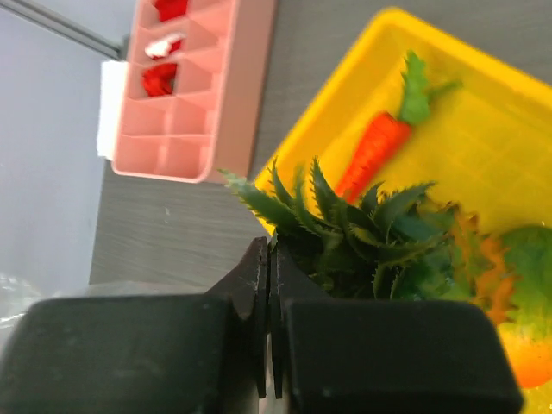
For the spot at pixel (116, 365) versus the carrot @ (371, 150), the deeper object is the carrot @ (371, 150).
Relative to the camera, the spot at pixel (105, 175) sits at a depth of 71.2 centimetres.
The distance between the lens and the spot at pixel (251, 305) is 7.4 centimetres.
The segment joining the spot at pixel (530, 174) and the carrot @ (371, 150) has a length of 13.6 centimetres.
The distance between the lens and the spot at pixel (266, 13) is 45.5 centimetres.
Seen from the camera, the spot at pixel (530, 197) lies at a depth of 28.3 centimetres.
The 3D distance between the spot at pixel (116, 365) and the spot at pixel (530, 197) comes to 34.2 centimetres.
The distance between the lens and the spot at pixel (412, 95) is 31.3 centimetres.
